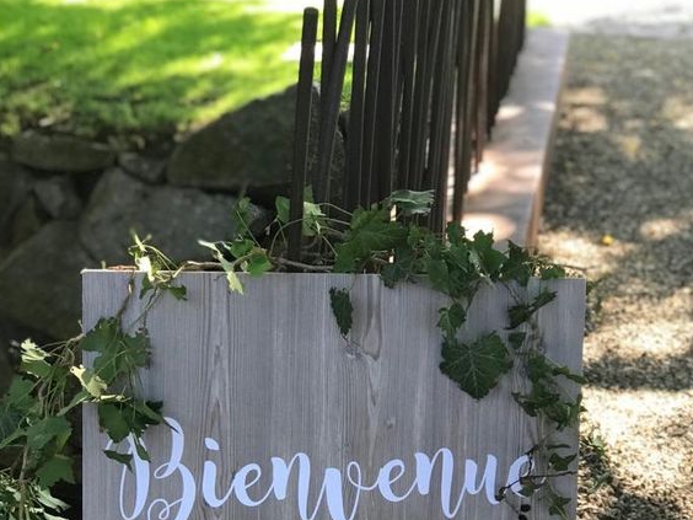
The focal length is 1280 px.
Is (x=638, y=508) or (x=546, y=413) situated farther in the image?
(x=638, y=508)

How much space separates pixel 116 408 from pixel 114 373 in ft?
0.19

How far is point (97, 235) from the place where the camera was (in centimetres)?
565

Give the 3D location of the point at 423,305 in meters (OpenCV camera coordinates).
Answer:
(0.13, 0.07, 2.11)

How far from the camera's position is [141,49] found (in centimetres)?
624

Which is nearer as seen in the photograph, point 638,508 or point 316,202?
point 316,202

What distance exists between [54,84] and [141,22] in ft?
2.73

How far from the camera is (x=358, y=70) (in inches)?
99.1

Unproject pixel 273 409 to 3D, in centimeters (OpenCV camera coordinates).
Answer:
(-12, 25, 213)

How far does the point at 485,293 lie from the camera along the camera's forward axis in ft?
6.90

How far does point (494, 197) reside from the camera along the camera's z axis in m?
4.29

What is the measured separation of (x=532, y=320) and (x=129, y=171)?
12.3 feet

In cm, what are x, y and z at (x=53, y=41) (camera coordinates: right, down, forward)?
(-145, -108, 635)

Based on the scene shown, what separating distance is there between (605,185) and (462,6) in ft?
5.26

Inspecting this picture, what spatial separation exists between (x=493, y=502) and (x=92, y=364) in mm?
702

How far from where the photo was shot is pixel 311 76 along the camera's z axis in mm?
2230

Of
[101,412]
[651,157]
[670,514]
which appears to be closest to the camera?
[101,412]

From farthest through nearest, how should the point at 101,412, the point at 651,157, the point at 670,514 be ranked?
the point at 651,157, the point at 670,514, the point at 101,412

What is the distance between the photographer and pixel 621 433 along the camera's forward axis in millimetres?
3225

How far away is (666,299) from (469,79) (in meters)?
0.96

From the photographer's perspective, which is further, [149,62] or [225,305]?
[149,62]

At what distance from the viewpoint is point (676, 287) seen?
14.1 feet

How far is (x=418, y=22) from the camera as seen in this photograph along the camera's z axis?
9.63 ft
